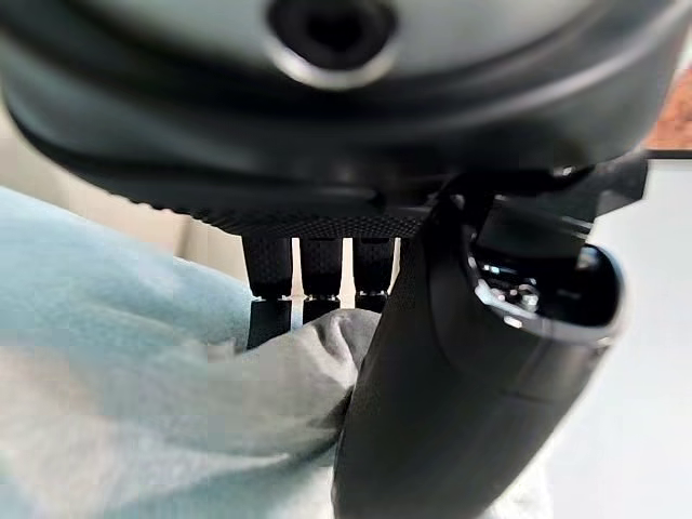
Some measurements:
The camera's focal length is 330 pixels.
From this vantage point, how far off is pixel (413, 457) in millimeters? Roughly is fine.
89
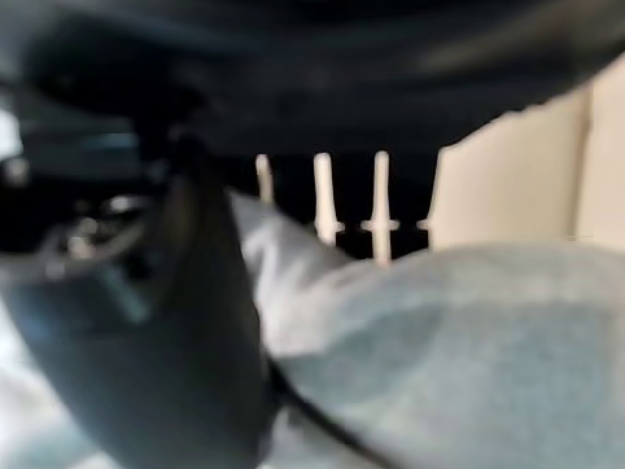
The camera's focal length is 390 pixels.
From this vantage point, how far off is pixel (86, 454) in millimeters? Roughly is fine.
130
